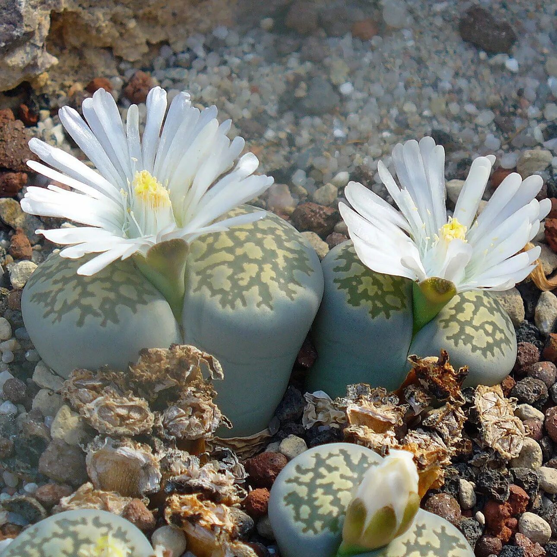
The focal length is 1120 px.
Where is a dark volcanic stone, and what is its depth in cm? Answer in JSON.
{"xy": [486, 30], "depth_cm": 20.0}
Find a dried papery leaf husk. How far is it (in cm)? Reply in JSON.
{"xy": [172, 368], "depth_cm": 13.4}
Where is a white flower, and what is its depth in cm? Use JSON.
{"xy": [141, 178], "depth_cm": 13.7}
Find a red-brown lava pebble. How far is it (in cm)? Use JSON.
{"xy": [265, 468], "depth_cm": 14.0}
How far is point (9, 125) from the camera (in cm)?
17.5
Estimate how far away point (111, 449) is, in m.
0.130
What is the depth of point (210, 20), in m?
0.197
